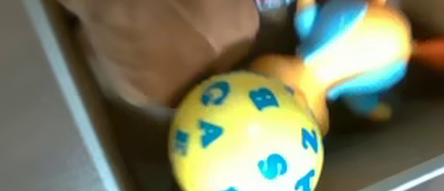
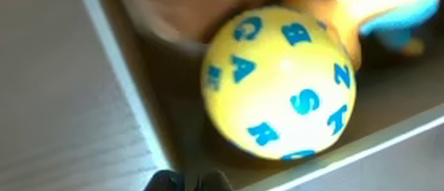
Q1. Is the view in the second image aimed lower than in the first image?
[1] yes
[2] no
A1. [1] yes

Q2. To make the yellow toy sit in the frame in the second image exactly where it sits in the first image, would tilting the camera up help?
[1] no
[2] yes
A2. [2] yes

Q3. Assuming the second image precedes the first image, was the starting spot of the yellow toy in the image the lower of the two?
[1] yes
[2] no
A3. [2] no

